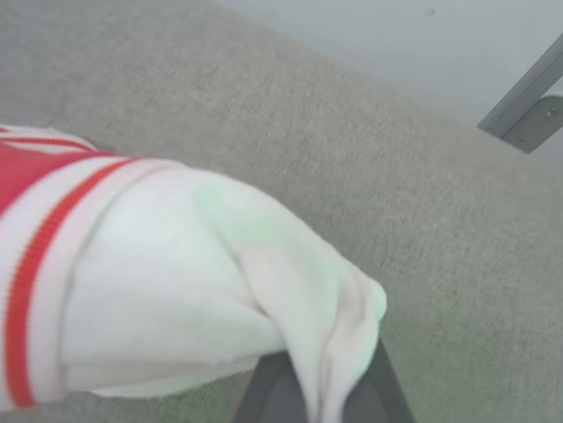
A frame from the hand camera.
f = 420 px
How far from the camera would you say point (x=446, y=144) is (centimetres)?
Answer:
The depth is 25.3 centimetres.
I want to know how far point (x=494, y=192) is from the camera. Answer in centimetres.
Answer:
24.6 centimetres, roughly.
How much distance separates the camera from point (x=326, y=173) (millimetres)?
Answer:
About 221 millimetres.
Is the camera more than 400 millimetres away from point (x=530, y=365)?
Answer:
No.
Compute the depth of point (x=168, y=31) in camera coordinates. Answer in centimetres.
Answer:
Close to 24.0 centimetres.
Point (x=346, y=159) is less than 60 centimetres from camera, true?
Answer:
Yes.
